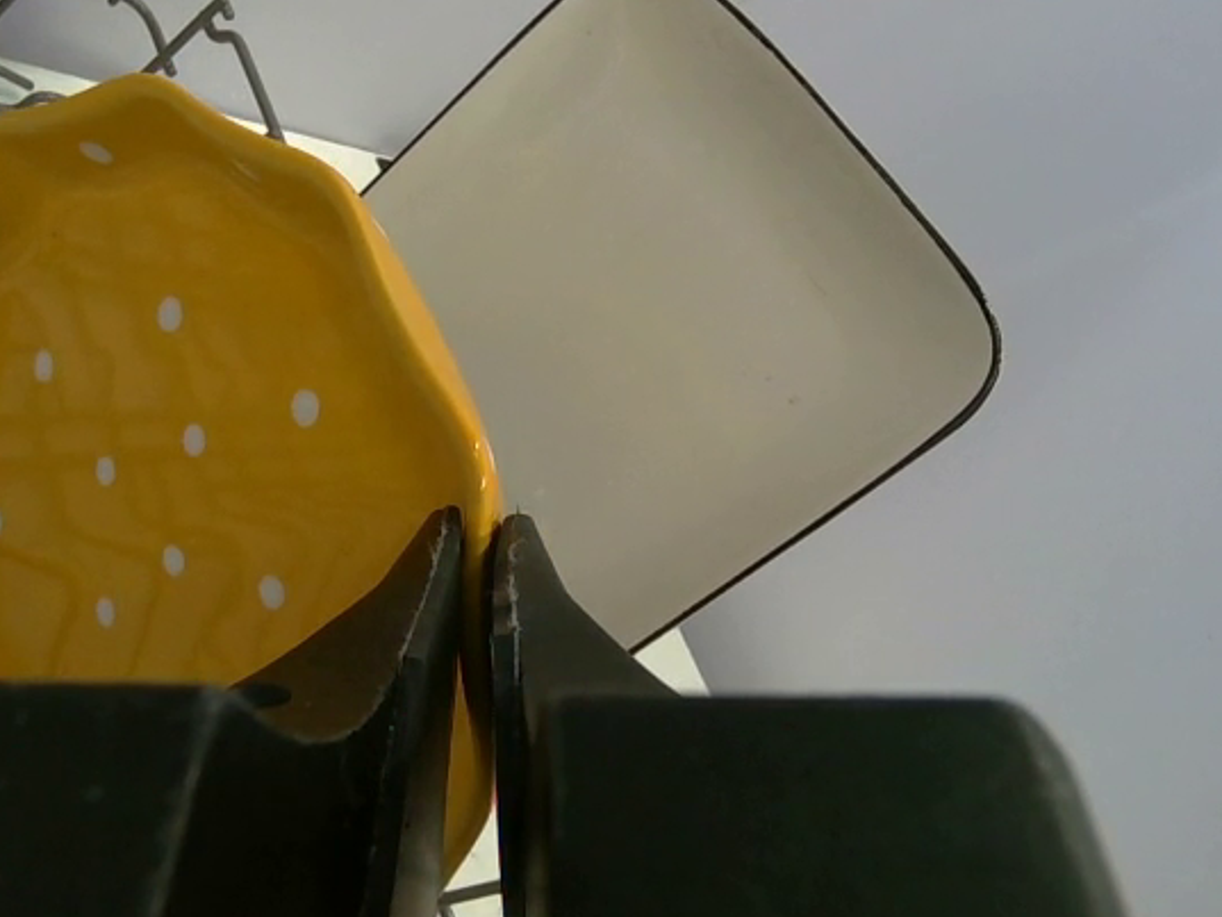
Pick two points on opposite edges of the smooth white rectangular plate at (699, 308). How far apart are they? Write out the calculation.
True size ≈ 15.6 cm
Edges: (503, 51), (829, 517)
Size in the image = √((829 − 503)² + (517 − 51)²) = 569 px
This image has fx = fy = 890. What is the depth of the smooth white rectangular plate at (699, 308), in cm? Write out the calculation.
Distance from the camera = focal length × true size / size in the image = 890 × 15.6 / 569 = 24.4 cm
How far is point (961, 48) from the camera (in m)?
0.55
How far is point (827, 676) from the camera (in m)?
0.64
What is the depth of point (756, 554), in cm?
22.7
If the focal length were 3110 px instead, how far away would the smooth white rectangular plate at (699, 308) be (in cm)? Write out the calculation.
Distance from the camera = focal length × true size / size in the image = 3110 × 15.6 / 569 = 85.3 cm
